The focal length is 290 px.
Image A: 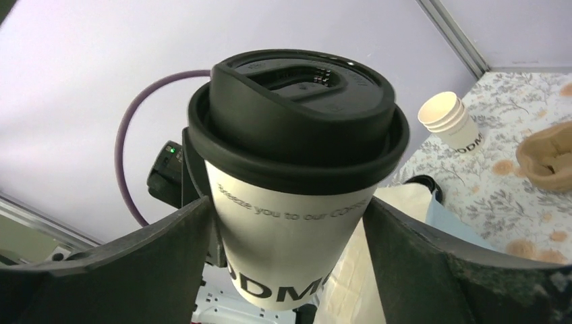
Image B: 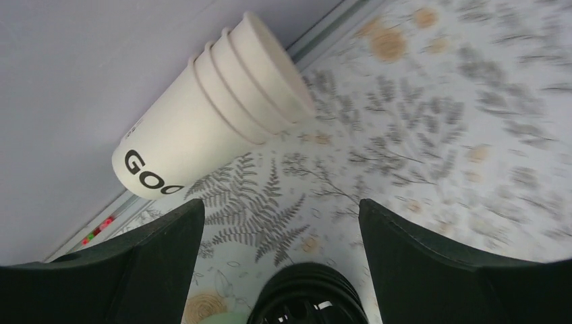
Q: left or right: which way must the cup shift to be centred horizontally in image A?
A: Left
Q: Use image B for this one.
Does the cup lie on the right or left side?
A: Left
